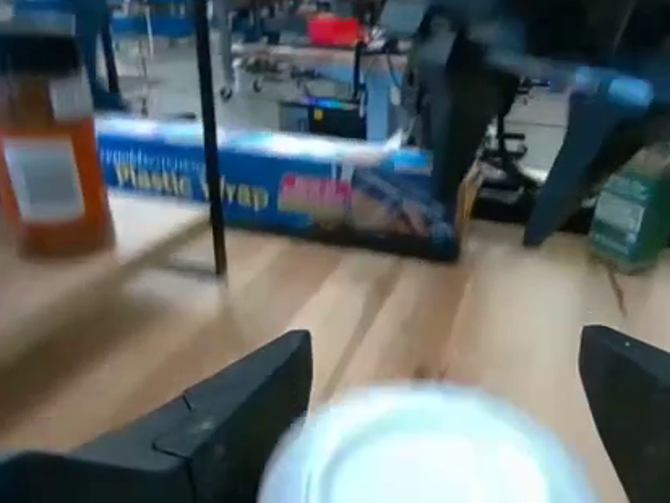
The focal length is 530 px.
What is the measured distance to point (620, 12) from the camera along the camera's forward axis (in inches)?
7.64

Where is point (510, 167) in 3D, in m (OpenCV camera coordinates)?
(0.154, -0.074, 0.449)

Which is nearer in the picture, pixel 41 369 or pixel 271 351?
pixel 271 351

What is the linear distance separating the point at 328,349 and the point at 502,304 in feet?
0.38

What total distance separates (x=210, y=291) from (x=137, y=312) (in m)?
0.04

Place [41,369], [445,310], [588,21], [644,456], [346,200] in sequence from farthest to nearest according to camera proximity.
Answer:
1. [346,200]
2. [445,310]
3. [41,369]
4. [588,21]
5. [644,456]

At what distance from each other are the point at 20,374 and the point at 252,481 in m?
0.24

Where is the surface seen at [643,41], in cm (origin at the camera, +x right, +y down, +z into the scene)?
(11.9, -8.2, 19.1)

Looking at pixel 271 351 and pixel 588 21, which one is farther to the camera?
pixel 588 21

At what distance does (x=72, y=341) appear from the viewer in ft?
0.94

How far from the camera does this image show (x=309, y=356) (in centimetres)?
9.6

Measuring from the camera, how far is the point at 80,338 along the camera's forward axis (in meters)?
0.29

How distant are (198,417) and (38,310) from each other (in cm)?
19.4

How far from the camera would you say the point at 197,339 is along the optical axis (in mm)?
290

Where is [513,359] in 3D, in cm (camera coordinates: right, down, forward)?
(9.4, 5.7, 26.8)

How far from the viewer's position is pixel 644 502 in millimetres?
78

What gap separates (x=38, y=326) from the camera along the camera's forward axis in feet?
0.75

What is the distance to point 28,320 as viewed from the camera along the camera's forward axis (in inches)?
8.95

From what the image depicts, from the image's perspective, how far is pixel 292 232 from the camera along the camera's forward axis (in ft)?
1.35

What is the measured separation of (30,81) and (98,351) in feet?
0.43

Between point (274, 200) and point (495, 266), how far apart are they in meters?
0.18

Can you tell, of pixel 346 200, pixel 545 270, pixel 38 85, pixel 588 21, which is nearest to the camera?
pixel 588 21
